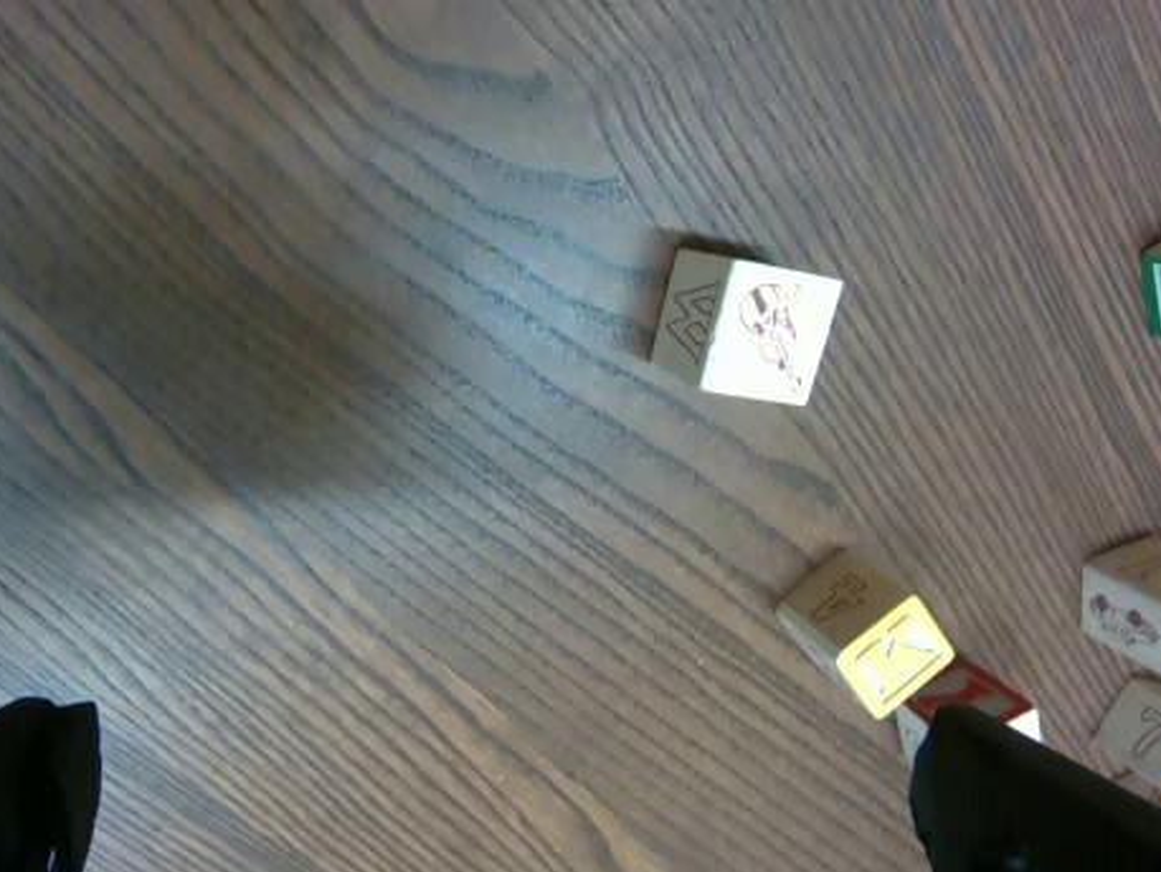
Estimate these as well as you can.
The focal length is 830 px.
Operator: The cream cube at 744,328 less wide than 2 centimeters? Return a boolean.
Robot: False
